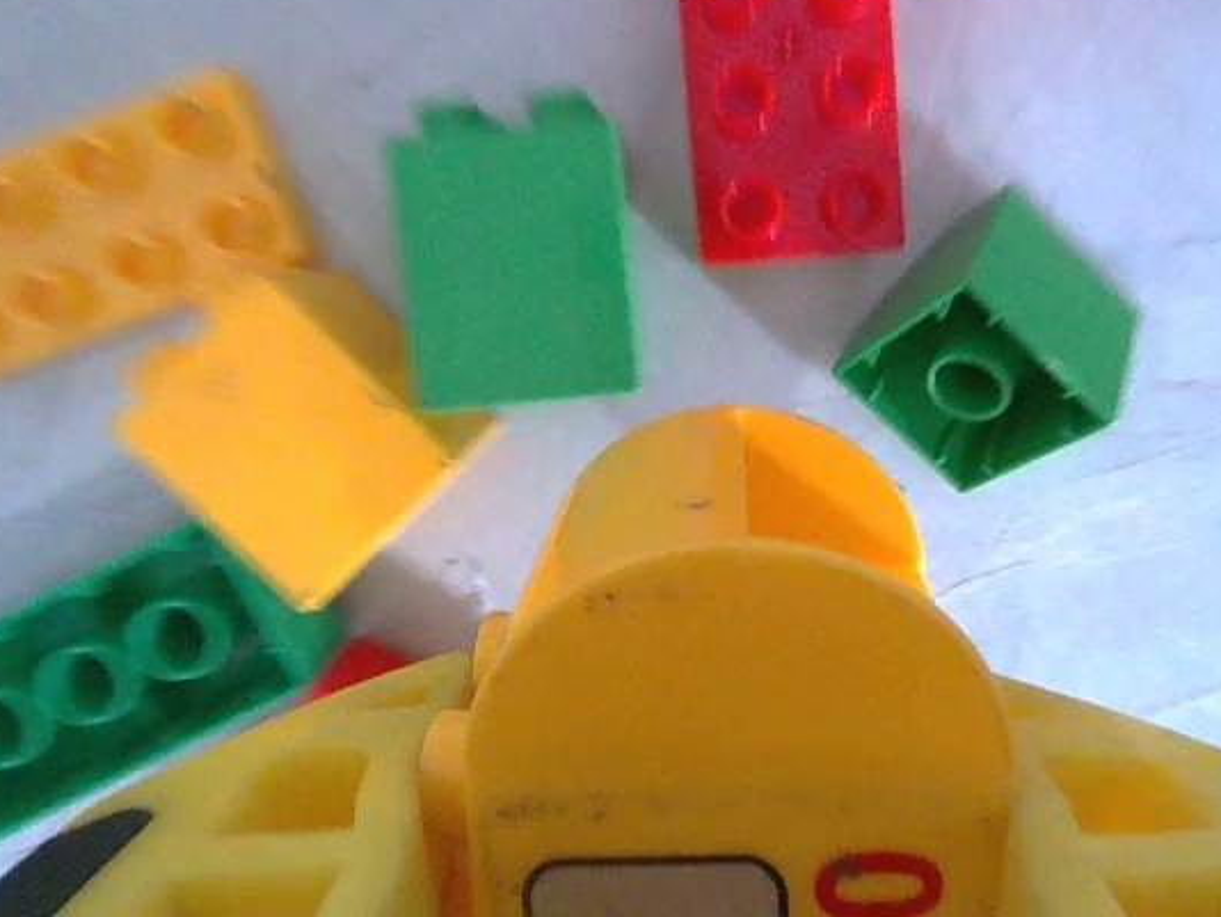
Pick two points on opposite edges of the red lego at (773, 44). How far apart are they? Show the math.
Physical size ≈ 3.1 cm
Endpoints: (683, 50), (891, 37)
Apparent size = sqrt((891 - 683)^2 + (50 - 37)^2) = 208 px
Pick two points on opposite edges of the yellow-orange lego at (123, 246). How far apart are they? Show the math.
Physical size ≈ 3.1 cm
Endpoints: (75, 122), (150, 314)
Apparent size = sqrt((150 - 75)^2 + (314 - 122)^2) = 206 px
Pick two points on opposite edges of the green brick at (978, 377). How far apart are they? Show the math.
Physical size ≈ 4.0 cm
Endpoints: (912, 444), (1092, 264)
Apparent size = sqrt((1092 - 912)^2 + (444 - 264)^2) = 255 px
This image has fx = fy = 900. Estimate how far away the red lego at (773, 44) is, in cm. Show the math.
Distance = focal length * physical size / apparent size = 900 * 3.1 / 208 = 13.4 cm
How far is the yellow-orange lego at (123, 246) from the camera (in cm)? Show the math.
Distance = focal length * physical size / apparent size = 900 * 3.1 / 206 = 13.5 cm
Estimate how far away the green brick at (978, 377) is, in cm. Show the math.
Distance = focal length * physical size / apparent size = 900 * 4.0 / 255 = 14.1 cm
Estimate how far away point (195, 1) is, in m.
0.147
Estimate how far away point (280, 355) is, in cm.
12.4
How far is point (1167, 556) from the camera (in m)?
0.165
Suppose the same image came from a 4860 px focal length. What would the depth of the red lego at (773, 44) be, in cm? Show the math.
Distance = focal length * physical size / apparent size = 4860 * 3.1 / 208 = 72.4 cm
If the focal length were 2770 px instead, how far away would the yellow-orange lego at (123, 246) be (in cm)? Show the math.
Distance = focal length * physical size / apparent size = 2770 * 3.1 / 206 = 41.7 cm
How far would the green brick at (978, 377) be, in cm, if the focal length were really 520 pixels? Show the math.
Distance = focal length * physical size / apparent size = 520 * 4.0 / 255 = 8.2 cm
